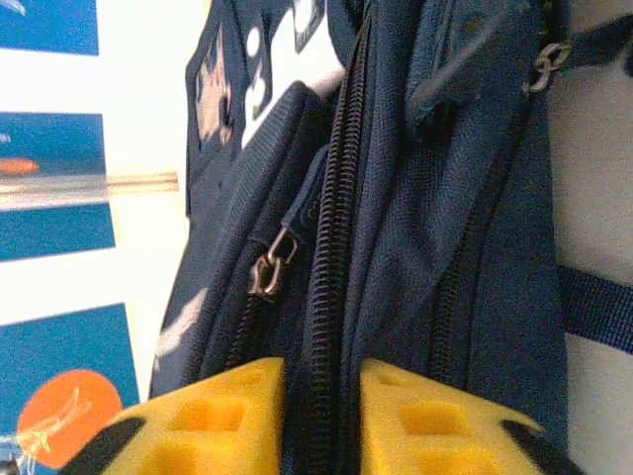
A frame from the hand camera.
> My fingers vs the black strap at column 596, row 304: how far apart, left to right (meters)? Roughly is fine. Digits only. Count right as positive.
0.09
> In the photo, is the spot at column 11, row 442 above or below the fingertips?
below
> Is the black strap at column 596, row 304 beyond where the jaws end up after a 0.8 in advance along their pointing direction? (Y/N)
Y
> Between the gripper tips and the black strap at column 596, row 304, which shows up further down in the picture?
the gripper tips
